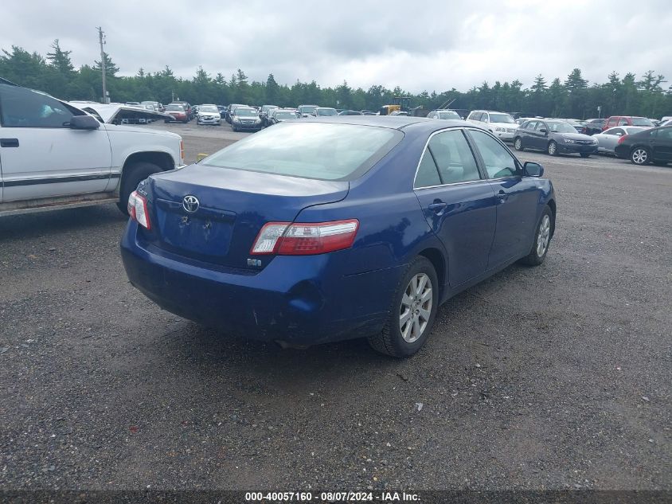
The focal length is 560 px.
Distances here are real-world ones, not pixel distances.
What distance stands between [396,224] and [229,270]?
107 cm

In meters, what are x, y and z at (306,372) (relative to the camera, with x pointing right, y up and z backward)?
(-0.19, -0.80, -3.71)

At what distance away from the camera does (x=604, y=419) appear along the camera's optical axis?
3276mm

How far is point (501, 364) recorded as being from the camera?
155 inches

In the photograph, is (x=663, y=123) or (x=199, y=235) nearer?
(x=199, y=235)

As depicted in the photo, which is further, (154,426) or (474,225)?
(474,225)

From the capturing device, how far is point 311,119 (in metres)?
4.85

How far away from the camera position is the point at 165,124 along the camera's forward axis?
44884 mm

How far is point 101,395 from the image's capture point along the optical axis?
3321mm

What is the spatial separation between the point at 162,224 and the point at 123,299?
160 centimetres

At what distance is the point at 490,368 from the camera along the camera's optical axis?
3.86 metres

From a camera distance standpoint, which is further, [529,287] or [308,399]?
[529,287]

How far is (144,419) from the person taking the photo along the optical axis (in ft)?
10.2

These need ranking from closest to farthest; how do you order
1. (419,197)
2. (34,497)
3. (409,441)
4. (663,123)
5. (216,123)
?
(34,497)
(409,441)
(419,197)
(663,123)
(216,123)

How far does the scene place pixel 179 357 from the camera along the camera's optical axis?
3827 millimetres

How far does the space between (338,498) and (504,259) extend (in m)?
3.21

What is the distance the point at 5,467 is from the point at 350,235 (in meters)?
2.08

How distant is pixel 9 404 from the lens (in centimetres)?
319

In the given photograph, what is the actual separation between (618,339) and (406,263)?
2055 millimetres

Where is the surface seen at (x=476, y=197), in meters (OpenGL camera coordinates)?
(1.12, 0.44, -4.48)

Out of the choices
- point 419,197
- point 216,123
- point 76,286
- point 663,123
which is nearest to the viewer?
point 419,197

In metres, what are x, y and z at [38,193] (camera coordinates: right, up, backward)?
(-3.46, 0.68, -6.51)

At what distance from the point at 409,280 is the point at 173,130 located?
31.2 meters
